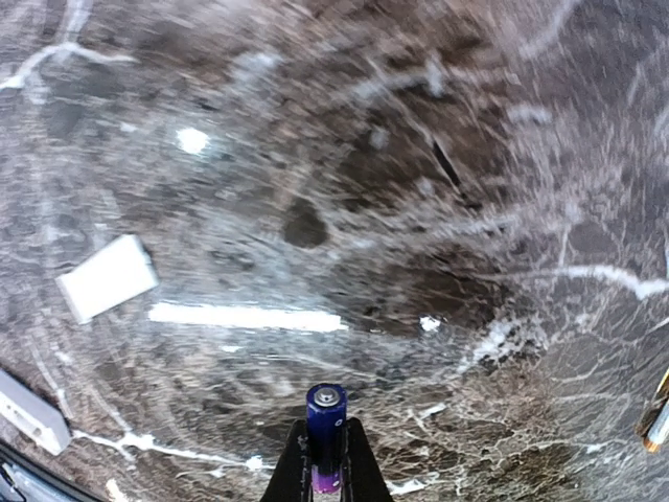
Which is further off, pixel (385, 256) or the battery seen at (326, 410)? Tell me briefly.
As for pixel (385, 256) and the battery seen at (326, 410), the farther away is pixel (385, 256).
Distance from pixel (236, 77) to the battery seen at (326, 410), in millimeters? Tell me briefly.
The estimated distance from pixel (236, 77) to the battery seen at (326, 410) is 102 mm.
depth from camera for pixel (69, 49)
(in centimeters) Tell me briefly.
The camera sees pixel (69, 49) at a depth of 11.2 cm.
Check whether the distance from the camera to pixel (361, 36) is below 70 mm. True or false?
False.
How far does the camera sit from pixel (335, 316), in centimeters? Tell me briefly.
Pixel (335, 316) has a depth from the camera of 12.4 cm.
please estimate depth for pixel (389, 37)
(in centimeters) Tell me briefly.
Pixel (389, 37) sits 9.3 cm from the camera.
